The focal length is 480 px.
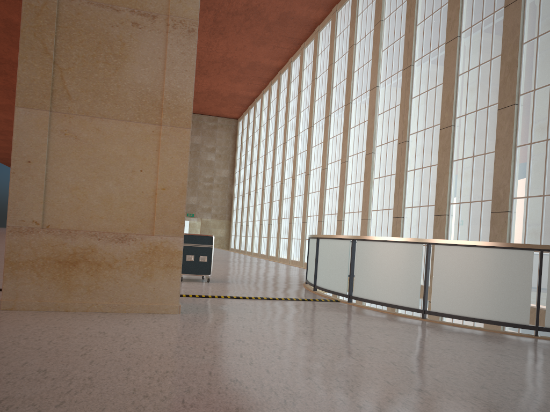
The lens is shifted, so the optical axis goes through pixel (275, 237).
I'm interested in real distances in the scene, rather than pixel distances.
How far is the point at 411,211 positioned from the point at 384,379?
1672cm

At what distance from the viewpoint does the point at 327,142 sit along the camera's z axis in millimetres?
31325

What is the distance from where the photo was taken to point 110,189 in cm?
868

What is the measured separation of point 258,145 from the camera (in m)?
50.8

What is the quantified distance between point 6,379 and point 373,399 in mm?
3601

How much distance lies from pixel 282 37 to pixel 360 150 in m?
15.5

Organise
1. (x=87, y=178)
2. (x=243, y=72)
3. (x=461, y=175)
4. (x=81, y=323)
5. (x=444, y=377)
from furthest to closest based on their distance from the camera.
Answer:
(x=243, y=72) → (x=461, y=175) → (x=87, y=178) → (x=81, y=323) → (x=444, y=377)

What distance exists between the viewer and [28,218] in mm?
8291

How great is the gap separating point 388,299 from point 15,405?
8.66 meters

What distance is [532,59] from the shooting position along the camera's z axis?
15032 mm

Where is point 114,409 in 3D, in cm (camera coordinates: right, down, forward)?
(-136, 146, 403)

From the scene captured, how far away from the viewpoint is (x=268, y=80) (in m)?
47.4

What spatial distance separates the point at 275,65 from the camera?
43.2 metres

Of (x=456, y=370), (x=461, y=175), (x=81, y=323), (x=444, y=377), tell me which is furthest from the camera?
(x=461, y=175)

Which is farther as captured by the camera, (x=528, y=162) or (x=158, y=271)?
(x=528, y=162)

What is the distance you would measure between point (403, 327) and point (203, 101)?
51.4 metres

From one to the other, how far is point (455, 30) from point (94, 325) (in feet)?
58.6

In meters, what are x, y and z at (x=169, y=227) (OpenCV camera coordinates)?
(-1.98, -0.18, 8.94)

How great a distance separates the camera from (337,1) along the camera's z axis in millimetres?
31061

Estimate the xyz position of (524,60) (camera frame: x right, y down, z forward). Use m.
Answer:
(8.06, -5.70, 15.35)

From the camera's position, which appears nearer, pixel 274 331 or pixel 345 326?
pixel 274 331

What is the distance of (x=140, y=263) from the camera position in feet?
28.9

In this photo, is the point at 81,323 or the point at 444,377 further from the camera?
the point at 81,323
